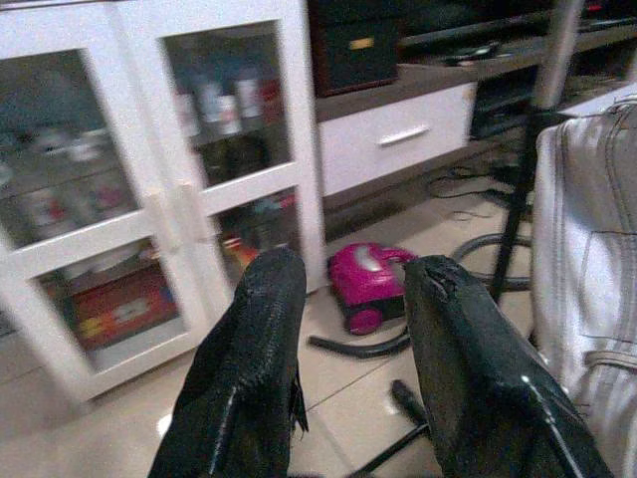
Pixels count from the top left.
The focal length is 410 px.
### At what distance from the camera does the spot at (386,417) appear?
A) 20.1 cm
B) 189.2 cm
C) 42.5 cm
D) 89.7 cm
D

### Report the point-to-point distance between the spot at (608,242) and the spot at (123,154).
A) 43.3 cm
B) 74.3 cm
B

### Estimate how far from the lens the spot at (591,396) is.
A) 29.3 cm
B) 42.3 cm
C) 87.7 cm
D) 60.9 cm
A

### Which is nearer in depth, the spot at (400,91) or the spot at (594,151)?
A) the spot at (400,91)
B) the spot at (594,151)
B

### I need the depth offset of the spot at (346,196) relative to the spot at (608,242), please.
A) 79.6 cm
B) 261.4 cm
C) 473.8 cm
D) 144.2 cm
A

